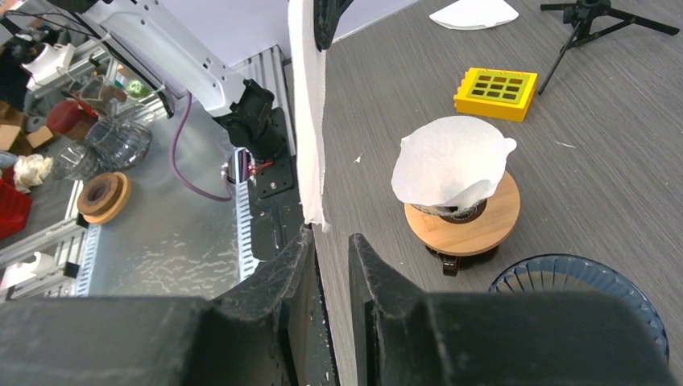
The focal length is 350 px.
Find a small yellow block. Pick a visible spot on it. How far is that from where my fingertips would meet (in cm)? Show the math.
Where the fingertips would meet: at (330, 239), depth ≈ 14.9 cm
Small yellow block: at (496, 92), depth ≈ 50.0 cm
Ahead = object depth - fingertip depth = 50.0 - 14.9 = 35.1 cm
Right of the fingertips ≈ 23.3 cm
Down from the fingertips ≈ -17.0 cm
Total distance = √(ahead² + right² + down²) = √(35.1² + 23.3² + (-17.0)²) = 45.4 cm
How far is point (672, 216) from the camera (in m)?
0.382
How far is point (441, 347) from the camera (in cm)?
3.4
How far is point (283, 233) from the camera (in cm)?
55.9
